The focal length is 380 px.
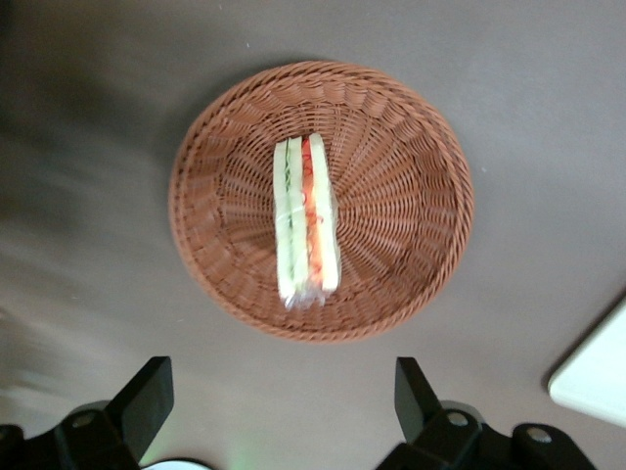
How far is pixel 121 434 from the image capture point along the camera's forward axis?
0.110 meters

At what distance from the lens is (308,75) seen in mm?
315

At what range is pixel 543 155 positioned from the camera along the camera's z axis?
1.272 ft

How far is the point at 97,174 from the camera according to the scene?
0.410 m

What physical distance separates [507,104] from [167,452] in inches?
27.36

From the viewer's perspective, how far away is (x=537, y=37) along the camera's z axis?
1.119 ft

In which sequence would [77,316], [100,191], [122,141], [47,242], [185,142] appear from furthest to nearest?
[77,316], [47,242], [100,191], [122,141], [185,142]

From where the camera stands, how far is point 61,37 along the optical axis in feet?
1.154

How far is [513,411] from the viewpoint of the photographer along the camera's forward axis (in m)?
0.555

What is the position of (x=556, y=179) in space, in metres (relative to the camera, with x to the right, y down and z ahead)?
(0.255, -0.064, 0.399)

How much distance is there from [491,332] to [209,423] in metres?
0.436

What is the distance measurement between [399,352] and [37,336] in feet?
1.621

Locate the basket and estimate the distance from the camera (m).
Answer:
[410,254], 0.426 m

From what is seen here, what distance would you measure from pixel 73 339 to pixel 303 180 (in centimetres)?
41.3

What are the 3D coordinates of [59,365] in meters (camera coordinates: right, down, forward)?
(-0.367, 0.180, 0.540)

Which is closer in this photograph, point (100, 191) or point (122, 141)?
point (122, 141)

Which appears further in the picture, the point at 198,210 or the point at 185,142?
the point at 198,210

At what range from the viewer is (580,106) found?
36.6cm
